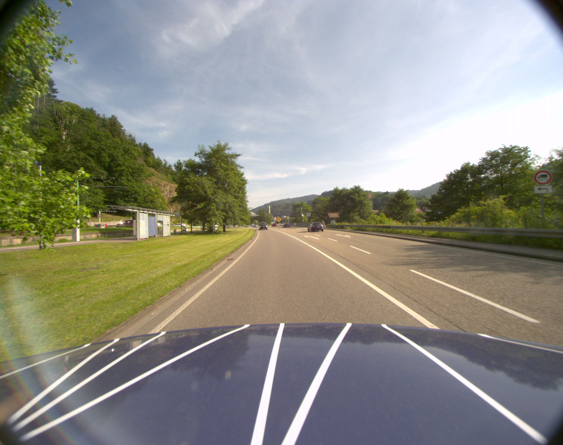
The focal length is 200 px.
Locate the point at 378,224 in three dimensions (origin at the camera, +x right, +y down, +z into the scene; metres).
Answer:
(12.09, -0.08, 24.97)

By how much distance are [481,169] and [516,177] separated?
3.73 metres

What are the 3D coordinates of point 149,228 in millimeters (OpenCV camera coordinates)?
(-12670, 334, 18796)

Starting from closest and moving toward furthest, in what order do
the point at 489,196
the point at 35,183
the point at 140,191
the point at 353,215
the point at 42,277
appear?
the point at 35,183
the point at 42,277
the point at 489,196
the point at 353,215
the point at 140,191

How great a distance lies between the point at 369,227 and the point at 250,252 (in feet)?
54.8

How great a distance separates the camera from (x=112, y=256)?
11.5 meters

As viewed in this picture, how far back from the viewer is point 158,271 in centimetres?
730

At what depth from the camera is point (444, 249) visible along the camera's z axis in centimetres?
962

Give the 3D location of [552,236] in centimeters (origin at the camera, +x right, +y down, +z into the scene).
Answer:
(975, 43, 715)

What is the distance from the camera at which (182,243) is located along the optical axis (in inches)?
741

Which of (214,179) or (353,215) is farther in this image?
(353,215)

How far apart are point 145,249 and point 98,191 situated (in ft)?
199

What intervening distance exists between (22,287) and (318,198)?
217 feet

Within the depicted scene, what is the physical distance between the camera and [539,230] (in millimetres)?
7863

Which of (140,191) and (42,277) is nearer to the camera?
(42,277)

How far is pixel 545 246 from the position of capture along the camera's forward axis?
7.30 meters

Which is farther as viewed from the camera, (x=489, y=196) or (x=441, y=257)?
(x=489, y=196)

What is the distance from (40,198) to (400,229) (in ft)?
68.5

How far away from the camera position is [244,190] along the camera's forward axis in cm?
3321

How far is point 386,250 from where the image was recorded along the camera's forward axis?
1009 cm

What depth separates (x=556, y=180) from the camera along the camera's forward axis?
9.46m

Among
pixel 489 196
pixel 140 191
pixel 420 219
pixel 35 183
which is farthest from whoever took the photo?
pixel 140 191

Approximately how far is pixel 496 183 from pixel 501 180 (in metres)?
0.60
